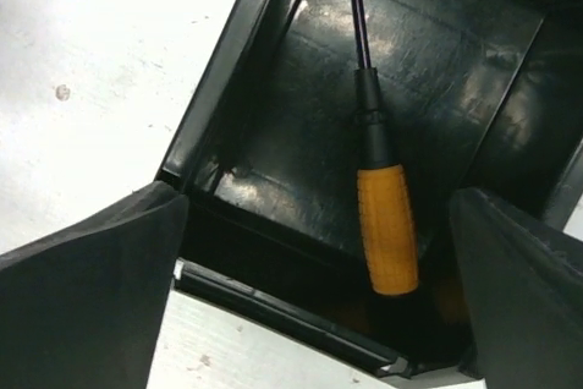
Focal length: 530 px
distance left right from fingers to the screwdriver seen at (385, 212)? 2.7 cm to the right
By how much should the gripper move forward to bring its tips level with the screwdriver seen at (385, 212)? 3.0 cm
